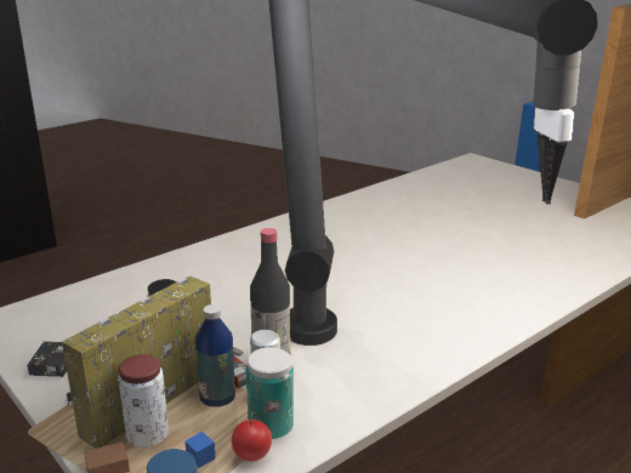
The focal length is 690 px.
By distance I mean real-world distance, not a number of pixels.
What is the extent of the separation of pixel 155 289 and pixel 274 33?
0.565 meters

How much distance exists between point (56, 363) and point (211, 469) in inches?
16.78

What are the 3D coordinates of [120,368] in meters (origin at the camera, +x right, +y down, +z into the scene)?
(-0.322, 0.218, 1.117)

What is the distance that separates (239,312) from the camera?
157.3 centimetres

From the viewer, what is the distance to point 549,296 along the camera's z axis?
166.1 cm

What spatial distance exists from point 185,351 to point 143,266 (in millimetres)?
562

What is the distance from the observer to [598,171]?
2.041 metres

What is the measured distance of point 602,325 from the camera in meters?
2.447

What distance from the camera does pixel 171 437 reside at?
1185mm

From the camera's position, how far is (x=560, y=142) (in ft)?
4.049

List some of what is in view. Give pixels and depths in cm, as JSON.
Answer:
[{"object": "box", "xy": [47, 360], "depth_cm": 133.9}, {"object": "jar", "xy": [271, 389], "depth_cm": 113.7}, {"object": "block", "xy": [200, 449], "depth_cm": 111.0}, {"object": "bottle", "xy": [215, 359], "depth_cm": 121.9}]

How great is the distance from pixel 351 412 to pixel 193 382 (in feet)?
1.009

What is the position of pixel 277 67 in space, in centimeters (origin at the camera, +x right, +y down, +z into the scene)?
(-7.0, -30.6, 125.2)

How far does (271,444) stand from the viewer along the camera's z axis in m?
1.133

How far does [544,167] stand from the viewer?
1.305 m
